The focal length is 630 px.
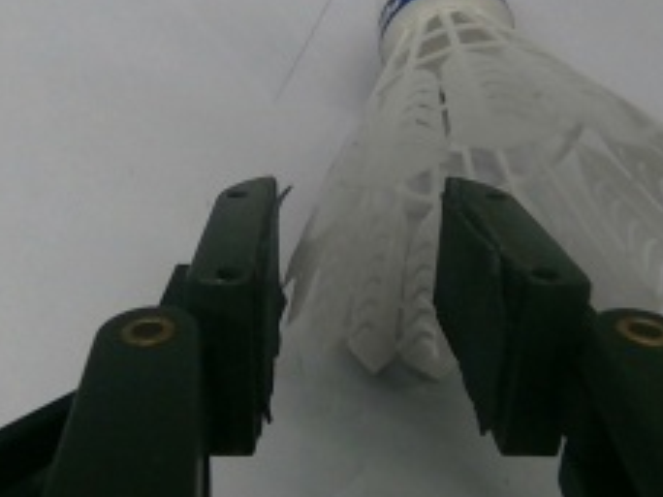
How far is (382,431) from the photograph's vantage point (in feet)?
0.386

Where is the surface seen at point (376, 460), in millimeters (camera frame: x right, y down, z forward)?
(8, 38, 116)

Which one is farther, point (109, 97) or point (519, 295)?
point (109, 97)

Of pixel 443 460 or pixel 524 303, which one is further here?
pixel 443 460

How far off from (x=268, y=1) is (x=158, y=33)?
0.028 metres

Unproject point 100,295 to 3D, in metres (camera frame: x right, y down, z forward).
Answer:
(-0.049, 0.010, 0.132)

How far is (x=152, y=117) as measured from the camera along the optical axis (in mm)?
143

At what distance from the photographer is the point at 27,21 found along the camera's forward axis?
157 mm

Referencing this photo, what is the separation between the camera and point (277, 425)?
0.393 ft

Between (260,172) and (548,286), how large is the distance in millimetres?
77

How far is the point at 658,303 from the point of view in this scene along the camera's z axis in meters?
0.106

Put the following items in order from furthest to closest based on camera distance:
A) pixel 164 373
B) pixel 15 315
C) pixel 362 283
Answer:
pixel 15 315, pixel 362 283, pixel 164 373

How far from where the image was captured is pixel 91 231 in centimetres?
13.6

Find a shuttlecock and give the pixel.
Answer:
[481,143]

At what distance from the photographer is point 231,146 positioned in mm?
139

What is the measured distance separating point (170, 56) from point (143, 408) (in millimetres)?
108

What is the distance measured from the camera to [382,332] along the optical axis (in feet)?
0.389
